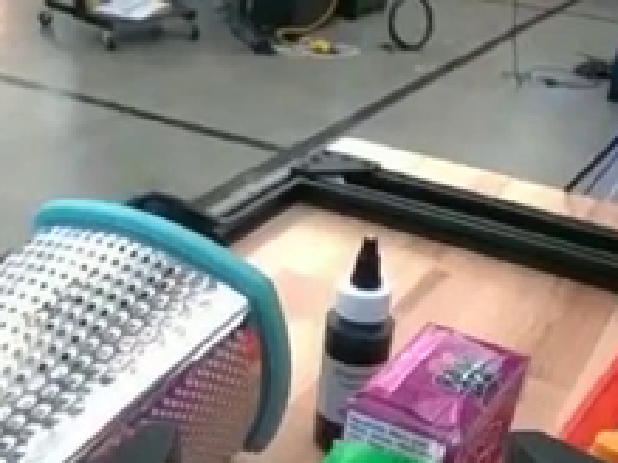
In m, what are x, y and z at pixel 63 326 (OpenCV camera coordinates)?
(-0.102, 0.039, 0.372)

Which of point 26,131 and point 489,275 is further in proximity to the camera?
point 26,131

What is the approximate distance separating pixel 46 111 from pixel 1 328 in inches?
132.32

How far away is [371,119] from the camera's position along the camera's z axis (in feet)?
12.385

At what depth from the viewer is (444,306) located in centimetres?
63.5

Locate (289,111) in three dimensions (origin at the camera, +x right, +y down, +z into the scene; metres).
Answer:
(-0.086, -0.479, 3.757)

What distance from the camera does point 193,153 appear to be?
3.284 meters

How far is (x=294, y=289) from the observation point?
0.636 m

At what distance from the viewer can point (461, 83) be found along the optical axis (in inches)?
170.82

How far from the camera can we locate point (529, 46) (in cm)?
508.0

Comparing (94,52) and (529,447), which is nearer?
(529,447)

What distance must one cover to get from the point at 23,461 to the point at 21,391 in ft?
0.106

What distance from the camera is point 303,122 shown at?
3660 millimetres

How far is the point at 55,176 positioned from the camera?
3.001 m

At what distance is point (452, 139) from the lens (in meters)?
3.643

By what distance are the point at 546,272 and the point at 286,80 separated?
3.547m

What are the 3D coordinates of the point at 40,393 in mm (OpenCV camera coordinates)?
(-103, 62, 343)

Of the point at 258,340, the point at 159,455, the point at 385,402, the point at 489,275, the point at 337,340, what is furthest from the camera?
the point at 489,275

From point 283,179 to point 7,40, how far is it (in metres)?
3.971

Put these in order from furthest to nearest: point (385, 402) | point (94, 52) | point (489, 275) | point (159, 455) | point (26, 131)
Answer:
point (94, 52)
point (26, 131)
point (489, 275)
point (385, 402)
point (159, 455)

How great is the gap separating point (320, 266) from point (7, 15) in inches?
179.53

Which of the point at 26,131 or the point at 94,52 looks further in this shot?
the point at 94,52

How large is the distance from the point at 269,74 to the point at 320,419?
12.624 ft
